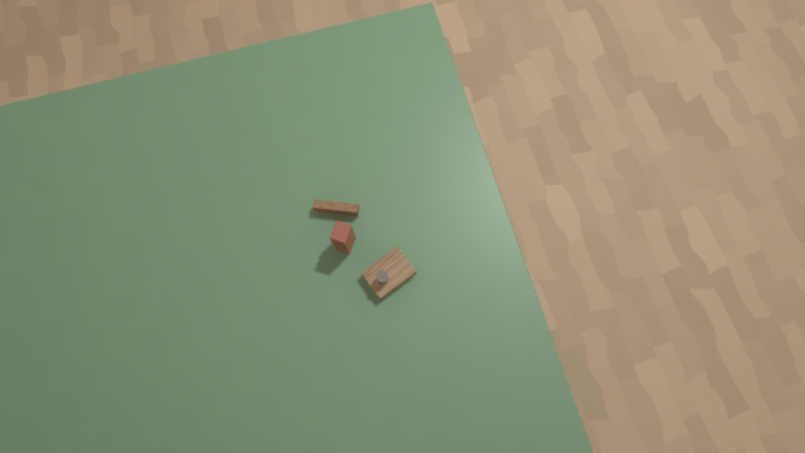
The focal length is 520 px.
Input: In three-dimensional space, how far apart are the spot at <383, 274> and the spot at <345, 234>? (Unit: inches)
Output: 3 inches
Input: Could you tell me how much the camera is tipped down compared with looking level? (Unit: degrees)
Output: 73°
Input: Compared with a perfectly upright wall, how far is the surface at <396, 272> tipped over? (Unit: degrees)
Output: 90°
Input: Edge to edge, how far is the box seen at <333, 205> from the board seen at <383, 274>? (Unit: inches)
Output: 3 inches
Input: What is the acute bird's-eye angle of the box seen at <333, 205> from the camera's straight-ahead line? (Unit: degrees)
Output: 81°
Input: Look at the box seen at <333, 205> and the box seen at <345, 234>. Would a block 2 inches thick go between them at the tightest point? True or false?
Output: false
